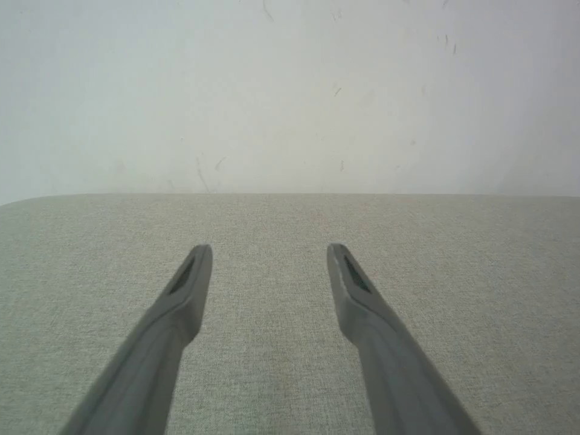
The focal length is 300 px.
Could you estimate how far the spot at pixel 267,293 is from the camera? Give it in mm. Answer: About 241 millimetres from the camera.
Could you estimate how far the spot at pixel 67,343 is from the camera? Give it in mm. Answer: About 197 millimetres from the camera.
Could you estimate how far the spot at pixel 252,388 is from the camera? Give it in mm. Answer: About 179 millimetres from the camera.
